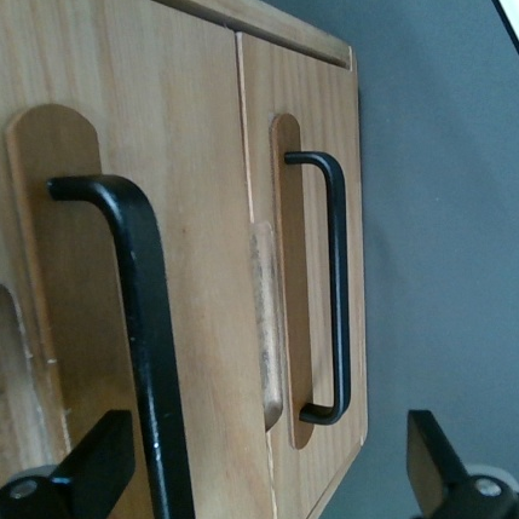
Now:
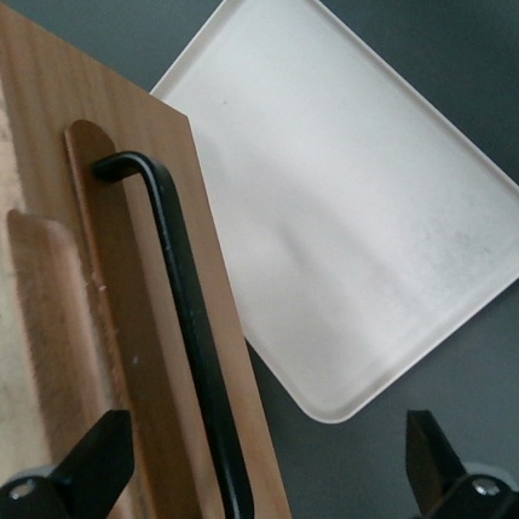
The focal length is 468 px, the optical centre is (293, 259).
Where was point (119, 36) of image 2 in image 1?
out of view
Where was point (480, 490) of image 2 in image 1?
on the gripper
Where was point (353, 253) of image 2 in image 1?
out of view
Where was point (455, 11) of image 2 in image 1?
out of view
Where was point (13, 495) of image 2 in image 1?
on the gripper
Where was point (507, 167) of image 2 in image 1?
out of view
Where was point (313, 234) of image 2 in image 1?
out of view
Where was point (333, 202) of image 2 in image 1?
out of view
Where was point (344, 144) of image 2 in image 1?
out of view
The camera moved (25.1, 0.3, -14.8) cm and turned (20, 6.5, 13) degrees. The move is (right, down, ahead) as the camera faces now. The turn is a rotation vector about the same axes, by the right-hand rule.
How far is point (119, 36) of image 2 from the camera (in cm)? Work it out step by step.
In image 1: out of view, so can't triangulate
Depth by eye ~ 52.3 cm
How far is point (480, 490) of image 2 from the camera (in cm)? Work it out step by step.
In image 1: it moves with the camera, so can't triangulate
Depth by eye ~ 9.3 cm
